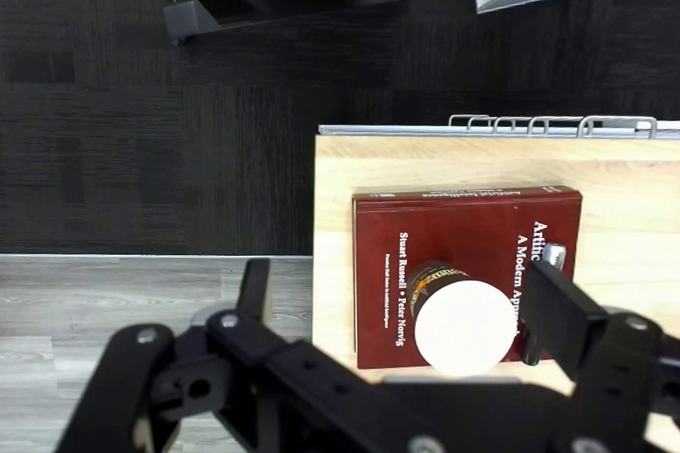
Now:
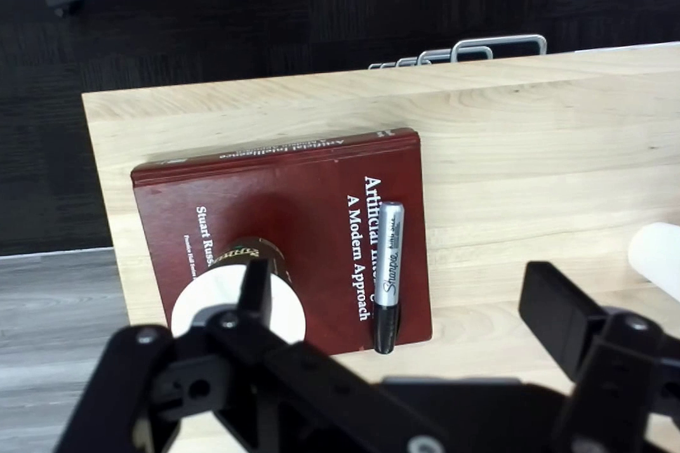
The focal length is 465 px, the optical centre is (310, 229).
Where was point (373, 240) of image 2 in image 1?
hidden
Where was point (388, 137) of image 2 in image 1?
[557, 193]
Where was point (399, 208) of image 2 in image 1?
[563, 249]
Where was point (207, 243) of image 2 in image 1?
[402, 262]
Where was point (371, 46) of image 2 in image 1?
[445, 97]
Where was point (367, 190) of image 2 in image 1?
[535, 232]
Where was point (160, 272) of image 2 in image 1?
[361, 284]
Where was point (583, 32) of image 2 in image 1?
[638, 102]
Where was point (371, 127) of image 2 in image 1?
[535, 183]
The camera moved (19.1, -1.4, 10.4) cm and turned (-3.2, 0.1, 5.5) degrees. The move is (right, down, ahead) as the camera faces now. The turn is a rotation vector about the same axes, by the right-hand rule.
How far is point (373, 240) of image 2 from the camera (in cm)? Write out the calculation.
In image 1: hidden, so can't triangulate
Estimated depth: about 41.2 cm
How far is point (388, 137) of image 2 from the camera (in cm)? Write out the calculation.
In image 1: (557, 193)
Lens distortion: small
Without the rotation = (557, 193) rotated by (3.2, -0.1, -5.5) degrees = (552, 143)
Disparity in x = 552 - 388 = 164 px
Pixels from centre = 552 - 310 = 242 px
Depth = (focal length * move right - pixels from centre * move ahead) / disparity = (465 * 19.1 - 242 * 10.4) / 164 = (8881.5 - 2516.8) / 164 = 6364.7 / 164 = 38.8 cm
